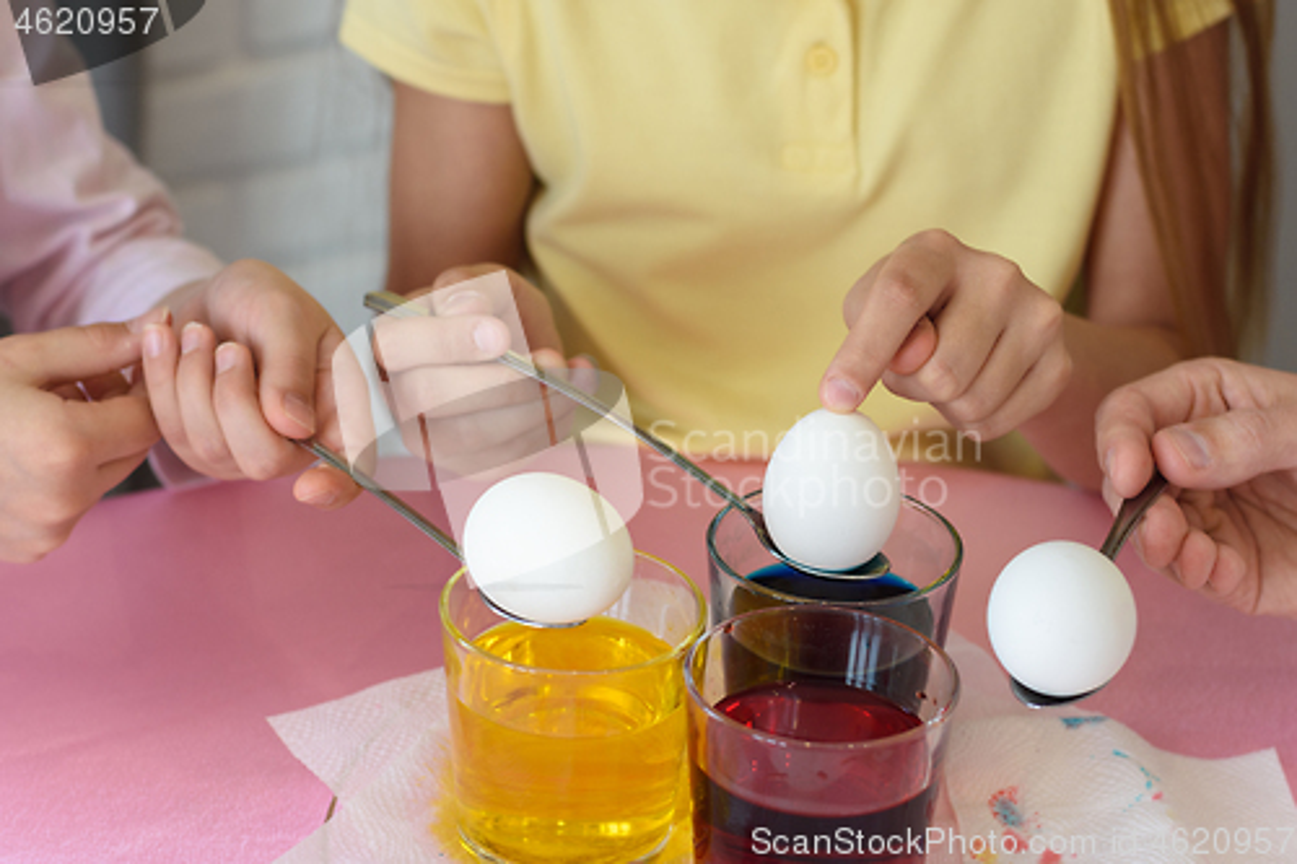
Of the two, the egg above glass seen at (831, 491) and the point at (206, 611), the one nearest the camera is the egg above glass seen at (831, 491).
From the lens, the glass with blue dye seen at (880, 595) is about 53.5 cm away.
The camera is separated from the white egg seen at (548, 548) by 50.7 cm.
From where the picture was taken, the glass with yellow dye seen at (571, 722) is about 46.9 cm away.
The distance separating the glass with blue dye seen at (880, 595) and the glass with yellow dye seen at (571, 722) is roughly 12.3 cm.
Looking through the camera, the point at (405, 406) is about 64.9 cm away.
